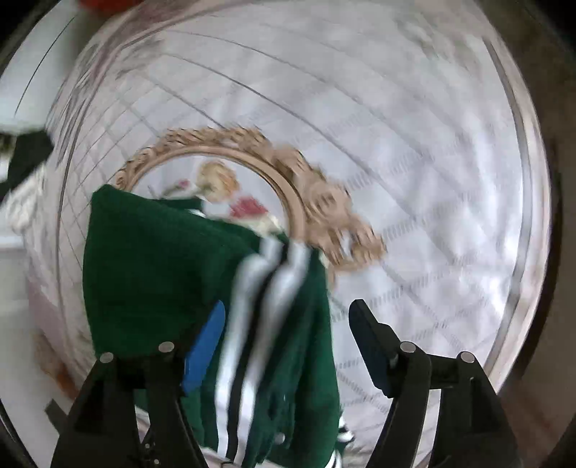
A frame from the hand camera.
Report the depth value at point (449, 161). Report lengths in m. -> 0.194 m
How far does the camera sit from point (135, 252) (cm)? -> 16.7 cm
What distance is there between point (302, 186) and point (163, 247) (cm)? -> 14.7 cm
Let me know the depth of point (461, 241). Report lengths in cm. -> 19.5 cm
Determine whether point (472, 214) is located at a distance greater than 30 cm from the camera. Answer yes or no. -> no
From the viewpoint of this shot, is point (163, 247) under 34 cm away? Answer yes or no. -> yes
